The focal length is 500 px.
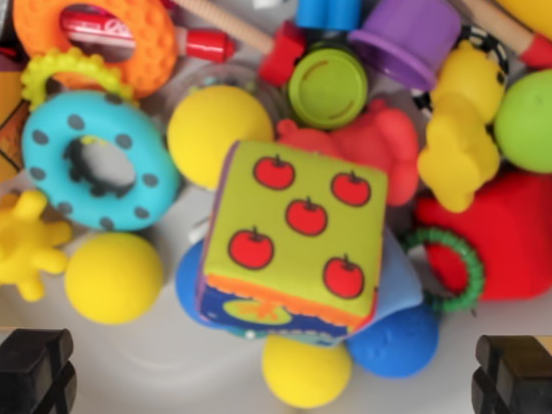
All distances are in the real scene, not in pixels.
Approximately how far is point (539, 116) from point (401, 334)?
14.9 centimetres

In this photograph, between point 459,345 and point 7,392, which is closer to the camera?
point 7,392

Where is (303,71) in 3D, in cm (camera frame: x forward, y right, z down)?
(28.9, 1.6, -7.7)

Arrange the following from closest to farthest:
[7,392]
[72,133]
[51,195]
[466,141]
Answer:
[7,392], [466,141], [72,133], [51,195]

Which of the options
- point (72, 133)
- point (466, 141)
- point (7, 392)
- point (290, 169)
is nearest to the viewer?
point (7, 392)

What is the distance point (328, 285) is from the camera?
21.5 cm

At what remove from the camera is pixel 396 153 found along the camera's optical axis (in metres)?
0.29

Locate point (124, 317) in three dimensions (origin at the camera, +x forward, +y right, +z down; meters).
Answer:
(0.326, -0.097, 0.071)

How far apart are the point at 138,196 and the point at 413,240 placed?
0.594 ft

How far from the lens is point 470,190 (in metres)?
0.28

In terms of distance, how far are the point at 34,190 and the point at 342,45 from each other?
0.747 ft

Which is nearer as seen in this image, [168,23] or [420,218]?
[168,23]

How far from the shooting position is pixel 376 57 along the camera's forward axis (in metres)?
0.31

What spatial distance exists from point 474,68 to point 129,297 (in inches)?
9.79

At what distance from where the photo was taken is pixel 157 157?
29.9cm

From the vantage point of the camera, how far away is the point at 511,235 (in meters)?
0.30

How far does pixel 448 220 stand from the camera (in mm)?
320

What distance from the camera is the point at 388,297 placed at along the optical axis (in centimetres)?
28.5

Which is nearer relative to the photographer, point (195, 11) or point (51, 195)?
point (195, 11)

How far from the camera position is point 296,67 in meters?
0.29

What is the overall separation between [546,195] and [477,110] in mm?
70

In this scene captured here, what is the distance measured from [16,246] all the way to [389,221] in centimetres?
24.0

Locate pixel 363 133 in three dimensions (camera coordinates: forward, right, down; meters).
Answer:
(0.298, 0.052, -0.044)
